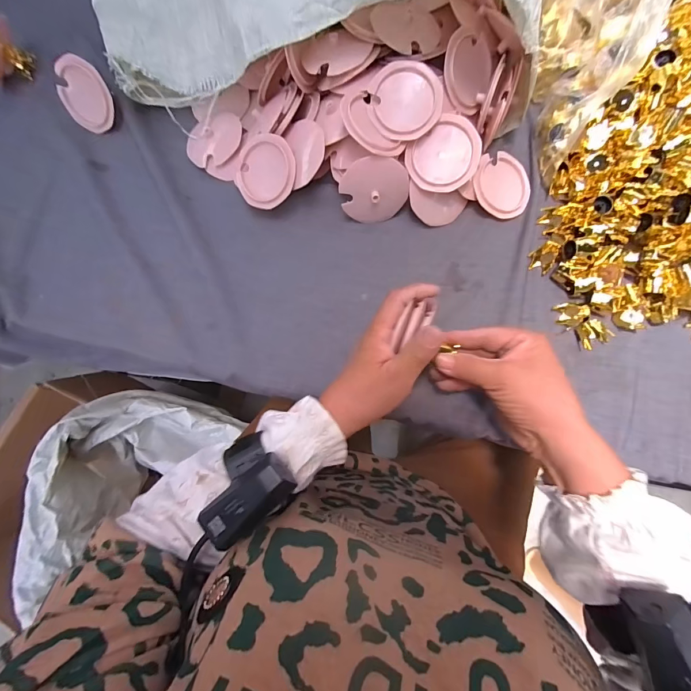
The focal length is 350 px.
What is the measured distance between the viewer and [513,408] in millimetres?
279

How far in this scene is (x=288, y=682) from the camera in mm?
163

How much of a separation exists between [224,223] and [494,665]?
453 mm

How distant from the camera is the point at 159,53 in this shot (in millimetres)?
411

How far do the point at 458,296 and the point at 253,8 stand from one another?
356 mm

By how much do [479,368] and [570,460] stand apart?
92mm

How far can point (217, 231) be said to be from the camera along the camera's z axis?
40.9 cm

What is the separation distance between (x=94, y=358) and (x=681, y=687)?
613 millimetres

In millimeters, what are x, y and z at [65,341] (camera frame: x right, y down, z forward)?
(-357, -6, 442)

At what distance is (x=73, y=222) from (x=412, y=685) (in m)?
0.542

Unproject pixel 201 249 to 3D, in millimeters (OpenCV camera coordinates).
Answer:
(-168, -112, 405)

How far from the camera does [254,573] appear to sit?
21.9cm

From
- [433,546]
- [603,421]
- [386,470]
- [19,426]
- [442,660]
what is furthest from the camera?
[19,426]

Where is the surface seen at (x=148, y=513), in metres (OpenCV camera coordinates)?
(-0.153, 0.131, 0.269)

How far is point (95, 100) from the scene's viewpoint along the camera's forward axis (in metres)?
0.427

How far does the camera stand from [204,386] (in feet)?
3.082

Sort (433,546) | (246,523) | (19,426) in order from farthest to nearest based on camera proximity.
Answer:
(19,426)
(433,546)
(246,523)

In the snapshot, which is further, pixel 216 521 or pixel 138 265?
pixel 138 265

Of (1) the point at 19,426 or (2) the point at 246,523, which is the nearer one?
(2) the point at 246,523

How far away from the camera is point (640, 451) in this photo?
351 millimetres

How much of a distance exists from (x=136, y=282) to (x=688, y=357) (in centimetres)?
62.7

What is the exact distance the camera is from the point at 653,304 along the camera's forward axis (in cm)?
37.4

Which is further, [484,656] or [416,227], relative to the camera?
[416,227]
